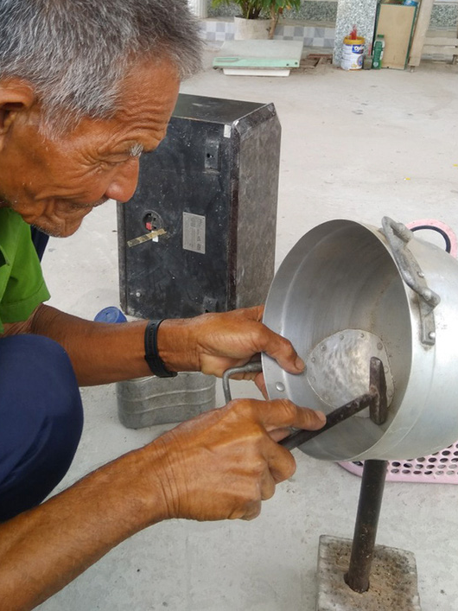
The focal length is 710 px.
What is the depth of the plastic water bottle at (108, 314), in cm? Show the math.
Opposite edges: (93, 318), (126, 318)
Physical size ≈ 9.0 cm
Size in pixels = 126 - 93 = 33 px
Distance = focal length · physical size / size in pixels = 710 · 9.0 / 33 = 193.6 cm
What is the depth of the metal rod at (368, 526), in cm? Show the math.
Opposite edges: (375, 460), (355, 591)
Physical size ≈ 23.0 cm
Size in pixels = √((375 - 355)² + (591 - 460)²) = 133 px
Distance = focal length · physical size / size in pixels = 710 · 23.0 / 133 = 122.8 cm
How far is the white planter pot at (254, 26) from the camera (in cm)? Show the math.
Opposite edges: (234, 28), (269, 28)
Physical size ≈ 29.0 cm
Size in pixels = 269 - 234 = 35 px
Distance = focal length · physical size / size in pixels = 710 · 29.0 / 35 = 588.3 cm
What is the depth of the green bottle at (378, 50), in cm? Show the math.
Opposite edges: (380, 35), (375, 69)
Physical size ≈ 25.7 cm
Size in pixels = √((380 - 375)² + (69 - 35)²) = 34 px
Distance = focal length · physical size / size in pixels = 710 · 25.7 / 34 = 536.7 cm
